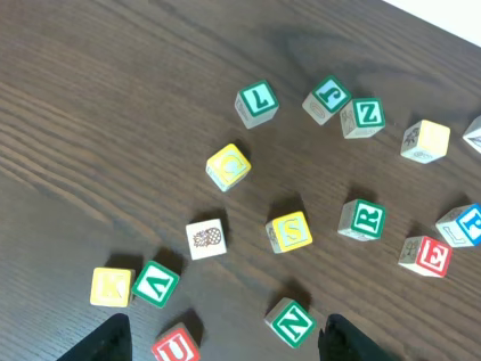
Q1. Give me the depth of the green block at pixel [154, 288].
A1. ~12.1 inches

Q2. What lateral offset do the fingertips have to make up to be aligned with the green block at pixel [154, 288]?
A2. left 2.3 inches

